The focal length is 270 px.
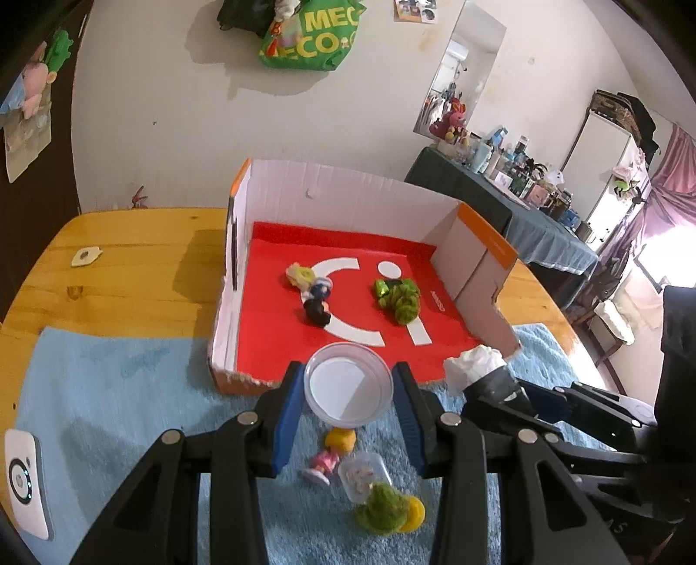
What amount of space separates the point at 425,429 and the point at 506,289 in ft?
1.467

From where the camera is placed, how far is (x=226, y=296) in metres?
0.206

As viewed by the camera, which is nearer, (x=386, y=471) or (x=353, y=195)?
(x=386, y=471)

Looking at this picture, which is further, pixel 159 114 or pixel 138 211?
pixel 159 114

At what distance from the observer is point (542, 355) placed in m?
0.312

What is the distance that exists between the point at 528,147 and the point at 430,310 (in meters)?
1.708

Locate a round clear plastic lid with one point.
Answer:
(348, 385)

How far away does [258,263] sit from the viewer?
0.287m

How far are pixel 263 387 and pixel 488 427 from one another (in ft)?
0.441

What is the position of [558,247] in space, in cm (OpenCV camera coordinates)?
(98.8, -25.2, 94.5)

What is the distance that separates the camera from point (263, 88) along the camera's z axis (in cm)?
79.9

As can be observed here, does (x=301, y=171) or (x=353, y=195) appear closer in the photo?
(x=301, y=171)

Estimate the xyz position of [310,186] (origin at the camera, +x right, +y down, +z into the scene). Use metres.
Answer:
(-0.042, -0.129, 0.277)

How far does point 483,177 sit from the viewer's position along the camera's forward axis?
103.9 cm

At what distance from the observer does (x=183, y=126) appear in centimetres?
80.4

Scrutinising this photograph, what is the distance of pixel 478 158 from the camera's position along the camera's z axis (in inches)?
39.80

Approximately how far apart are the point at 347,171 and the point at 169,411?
291 millimetres

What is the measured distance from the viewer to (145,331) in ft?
0.645
